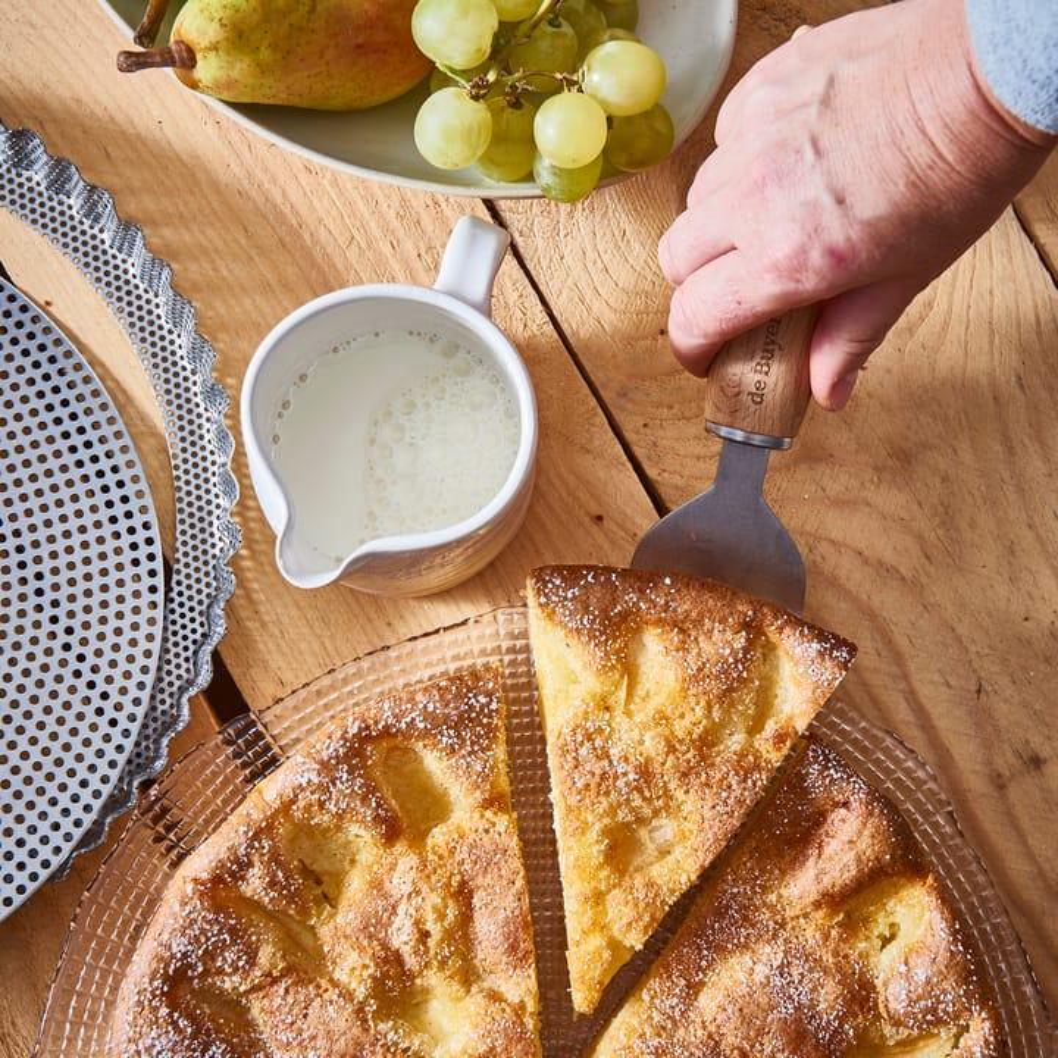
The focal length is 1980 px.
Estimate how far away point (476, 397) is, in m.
0.569
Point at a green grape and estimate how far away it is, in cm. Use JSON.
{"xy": [509, 141], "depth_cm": 56.6}
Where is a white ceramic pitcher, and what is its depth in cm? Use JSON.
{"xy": [368, 318], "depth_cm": 56.3}
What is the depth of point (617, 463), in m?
0.599
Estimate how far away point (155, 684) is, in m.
0.580
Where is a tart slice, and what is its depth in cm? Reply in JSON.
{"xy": [659, 738], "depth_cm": 55.0}
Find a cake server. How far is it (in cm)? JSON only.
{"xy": [735, 494], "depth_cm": 57.1}
